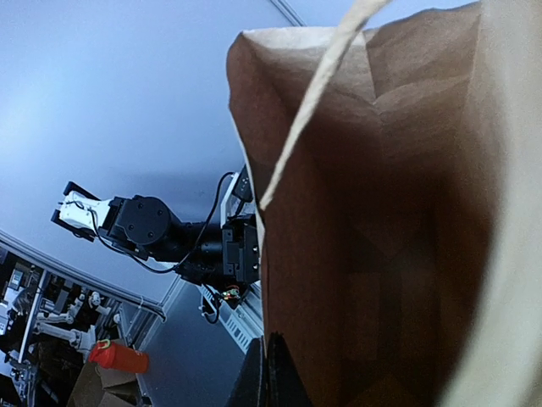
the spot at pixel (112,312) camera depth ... 44.9 in.
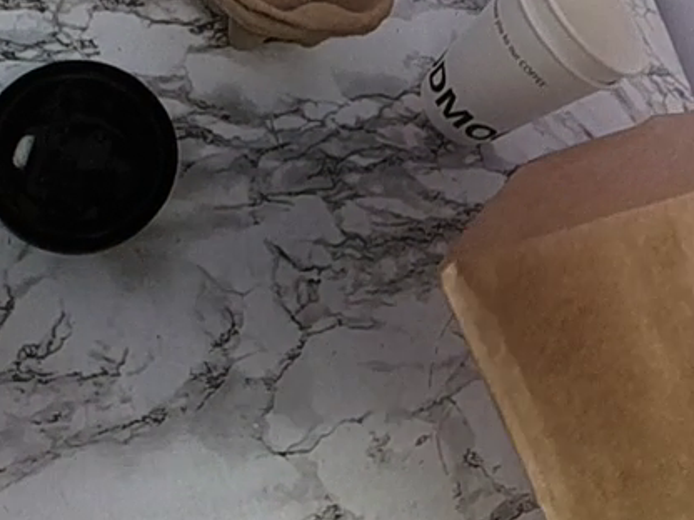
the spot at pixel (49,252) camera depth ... 8.8 in.
